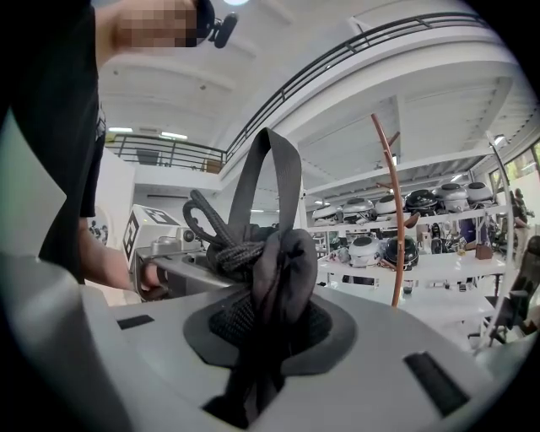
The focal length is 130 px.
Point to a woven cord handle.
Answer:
(221, 245)

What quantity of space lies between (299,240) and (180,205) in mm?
5187

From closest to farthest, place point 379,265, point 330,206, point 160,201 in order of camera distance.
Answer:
1. point 379,265
2. point 330,206
3. point 160,201

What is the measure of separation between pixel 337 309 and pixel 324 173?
14.337ft

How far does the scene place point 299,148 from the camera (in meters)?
2.541

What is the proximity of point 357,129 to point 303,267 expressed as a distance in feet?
9.250

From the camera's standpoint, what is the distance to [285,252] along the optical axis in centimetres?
9.1

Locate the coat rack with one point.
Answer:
[400, 223]

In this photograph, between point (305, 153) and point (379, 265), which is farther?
point (305, 153)

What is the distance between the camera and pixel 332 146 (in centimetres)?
238.5

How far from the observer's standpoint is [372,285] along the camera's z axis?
54.98 inches

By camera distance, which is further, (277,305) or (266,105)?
(266,105)

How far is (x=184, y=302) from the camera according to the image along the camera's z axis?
61mm

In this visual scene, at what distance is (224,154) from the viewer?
4.271 meters

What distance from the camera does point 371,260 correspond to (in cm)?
103.8

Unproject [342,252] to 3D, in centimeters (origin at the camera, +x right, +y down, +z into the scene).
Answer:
(89.9, 44.0, 149.2)

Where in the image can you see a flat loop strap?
(270, 178)

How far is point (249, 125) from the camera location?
300.1 cm

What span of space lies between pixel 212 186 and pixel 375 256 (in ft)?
13.920

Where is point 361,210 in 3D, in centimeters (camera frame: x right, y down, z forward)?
(91.7, -8.0, 115.4)
